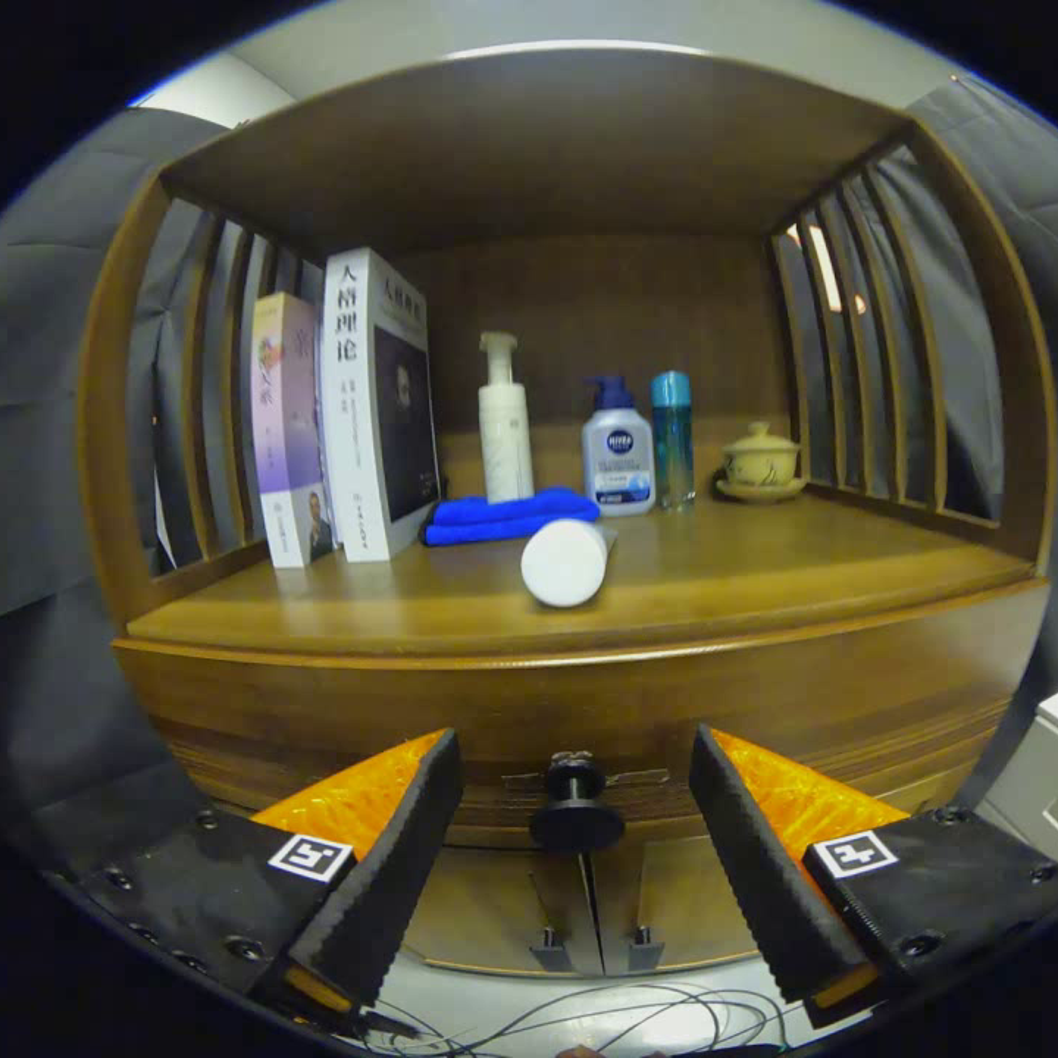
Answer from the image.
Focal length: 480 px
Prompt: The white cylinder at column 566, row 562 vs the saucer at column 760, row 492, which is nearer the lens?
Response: The nearer one is the white cylinder.

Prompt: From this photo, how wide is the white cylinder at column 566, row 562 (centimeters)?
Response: 3.7 cm wide.

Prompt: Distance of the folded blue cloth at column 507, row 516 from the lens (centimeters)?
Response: Maybe 35.9 cm.

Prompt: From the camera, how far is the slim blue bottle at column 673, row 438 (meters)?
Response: Somewhere near 0.415 m.

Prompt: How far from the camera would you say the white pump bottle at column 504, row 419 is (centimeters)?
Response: Approximately 39.5 cm.

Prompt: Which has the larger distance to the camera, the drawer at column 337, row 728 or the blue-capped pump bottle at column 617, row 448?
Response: Looks like the blue-capped pump bottle.

